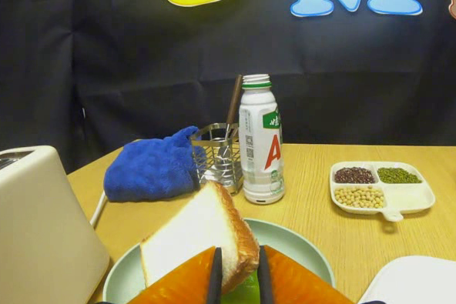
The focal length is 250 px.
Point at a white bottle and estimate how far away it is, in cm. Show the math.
Position in the image: (260, 140)
Opposite edges: (238, 140), (281, 137)
Size in pixels = √((281 − 238)² + (140 − 137)²) = 43 px
Real size ≈ 6.0 cm
Distance from the camera = focal length × real size / size in pixels = 250 × 6.0 / 43 = 34.9 cm
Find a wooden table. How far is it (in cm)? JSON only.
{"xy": [434, 232], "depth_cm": 23.9}
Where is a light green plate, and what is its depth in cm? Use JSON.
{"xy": [300, 247], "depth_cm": 23.9}
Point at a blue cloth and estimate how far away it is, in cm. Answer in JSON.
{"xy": [152, 168], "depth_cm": 41.8}
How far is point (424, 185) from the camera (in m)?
0.328
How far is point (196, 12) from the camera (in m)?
0.654
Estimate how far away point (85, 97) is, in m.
0.896
